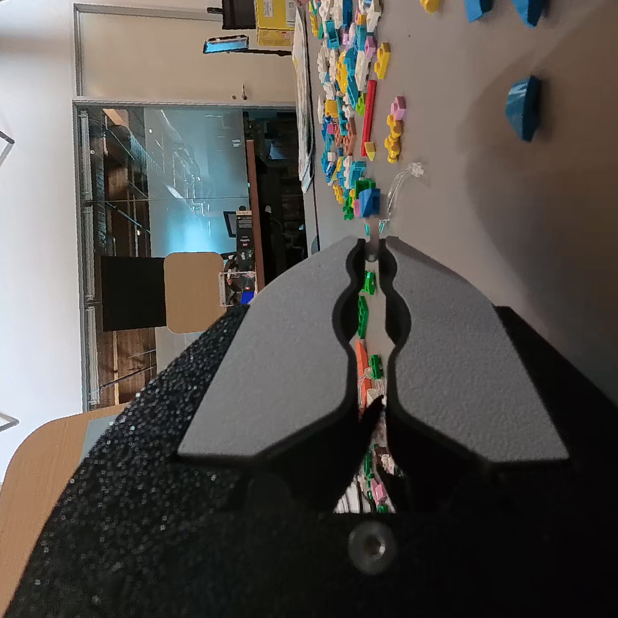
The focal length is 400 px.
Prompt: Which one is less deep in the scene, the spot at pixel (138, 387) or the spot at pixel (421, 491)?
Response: That would be the spot at pixel (421, 491).

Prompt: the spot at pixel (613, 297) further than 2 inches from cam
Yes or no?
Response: yes

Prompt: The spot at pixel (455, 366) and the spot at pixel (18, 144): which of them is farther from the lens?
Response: Probably the spot at pixel (18, 144).

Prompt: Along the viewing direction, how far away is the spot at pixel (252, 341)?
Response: The camera is 3.5 inches from the spot at pixel (252, 341).

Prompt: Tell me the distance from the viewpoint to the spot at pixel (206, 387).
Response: Close to 3.2 inches.

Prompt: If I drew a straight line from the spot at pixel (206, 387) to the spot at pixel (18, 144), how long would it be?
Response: About 188.5 inches apart.

